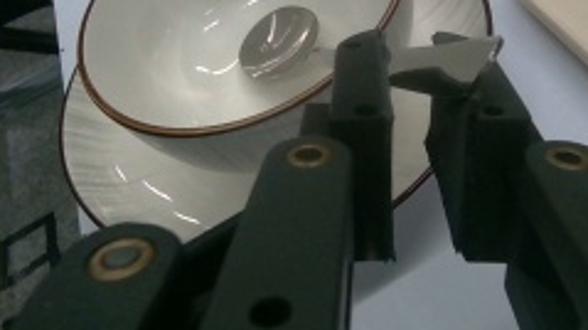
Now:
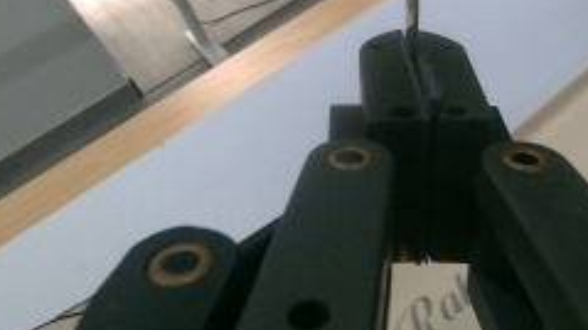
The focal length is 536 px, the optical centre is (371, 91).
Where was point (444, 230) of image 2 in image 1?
on the gripper
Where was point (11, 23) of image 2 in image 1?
out of view
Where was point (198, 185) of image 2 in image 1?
out of view
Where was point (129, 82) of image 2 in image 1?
out of view
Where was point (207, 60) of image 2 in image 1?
out of view
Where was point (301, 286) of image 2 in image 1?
on the gripper
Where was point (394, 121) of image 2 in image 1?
on the gripper
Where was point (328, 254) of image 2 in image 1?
on the gripper
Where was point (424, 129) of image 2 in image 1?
on the gripper
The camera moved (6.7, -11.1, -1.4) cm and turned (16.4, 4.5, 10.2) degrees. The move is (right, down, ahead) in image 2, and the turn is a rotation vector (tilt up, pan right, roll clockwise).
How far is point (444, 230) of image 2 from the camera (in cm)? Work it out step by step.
In image 1: it moves with the camera, so can't triangulate
Depth ≈ 9.2 cm
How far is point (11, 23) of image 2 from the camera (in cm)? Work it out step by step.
In image 1: out of view, so can't triangulate
Depth ≈ 151.7 cm
